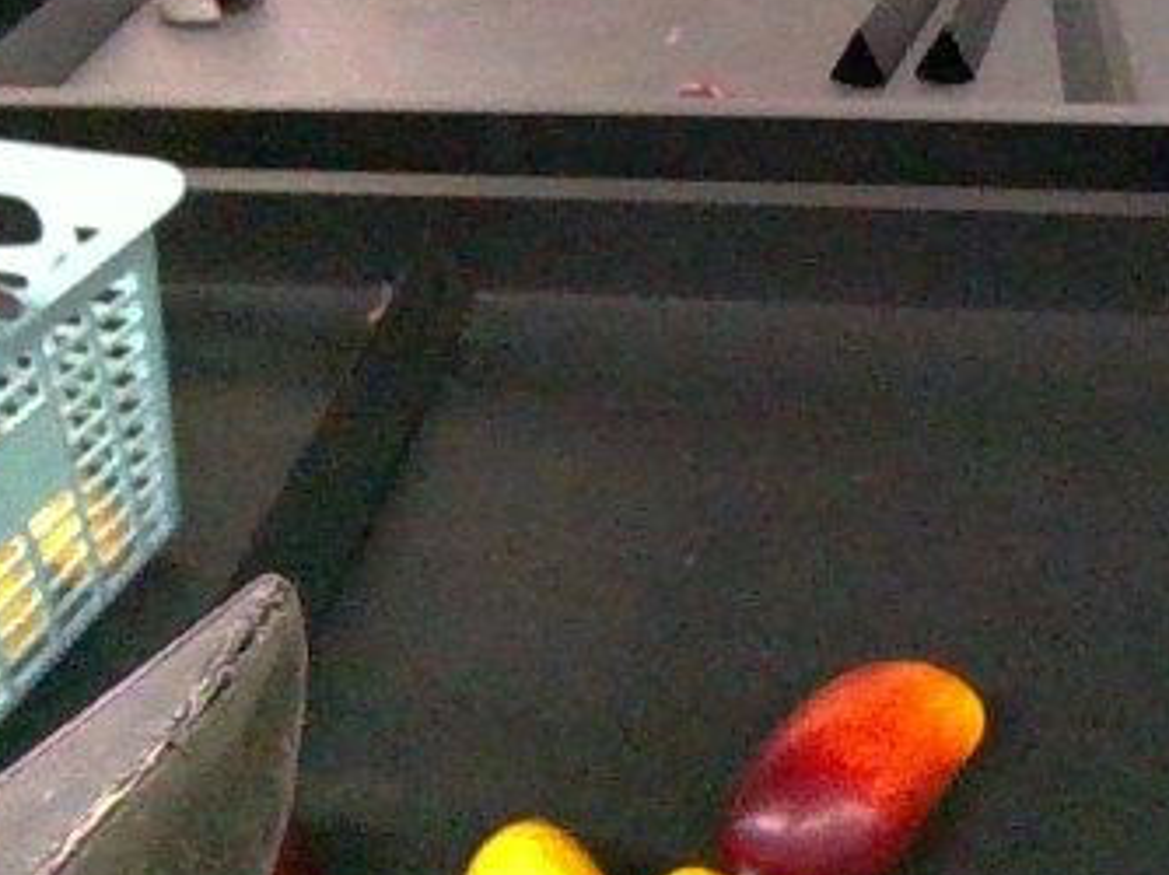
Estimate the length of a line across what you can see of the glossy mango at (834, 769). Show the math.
Real span: about 6.4 cm
Endpoints: (778, 730), (919, 827)
Span in the image = sqrt((919 - 778)^2 + (827 - 730)^2) = 171 px
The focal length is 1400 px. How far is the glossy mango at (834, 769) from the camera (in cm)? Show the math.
Distance from the camera = focal length * real span / span in the image = 1400 * 6.4 / 171 = 52.4 cm
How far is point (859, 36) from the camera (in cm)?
113.6
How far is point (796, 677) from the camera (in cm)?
61.5
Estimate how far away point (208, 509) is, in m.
0.71
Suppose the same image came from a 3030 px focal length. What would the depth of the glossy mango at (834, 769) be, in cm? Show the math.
Distance from the camera = focal length * real span / span in the image = 3030 * 6.4 / 171 = 113.4 cm
